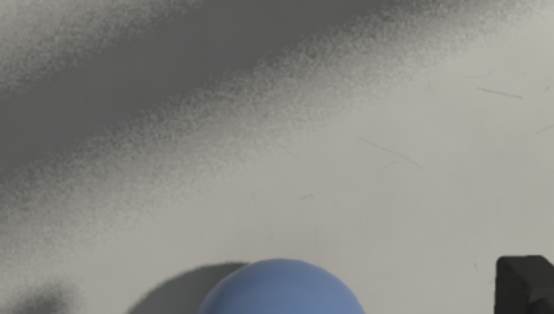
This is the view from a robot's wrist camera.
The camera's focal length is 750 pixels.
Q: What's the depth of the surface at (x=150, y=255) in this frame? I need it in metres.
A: Roughly 0.294 m from the viewpoint.
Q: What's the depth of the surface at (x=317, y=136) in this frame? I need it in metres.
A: Roughly 0.290 m from the viewpoint.
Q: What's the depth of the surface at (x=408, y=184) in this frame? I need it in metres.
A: Roughly 0.294 m from the viewpoint.
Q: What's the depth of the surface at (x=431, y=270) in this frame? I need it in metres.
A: Roughly 0.299 m from the viewpoint.
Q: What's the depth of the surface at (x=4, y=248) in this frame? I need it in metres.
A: Roughly 0.291 m from the viewpoint.
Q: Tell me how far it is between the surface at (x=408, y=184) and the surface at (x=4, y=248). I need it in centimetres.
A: About 16.0 cm.
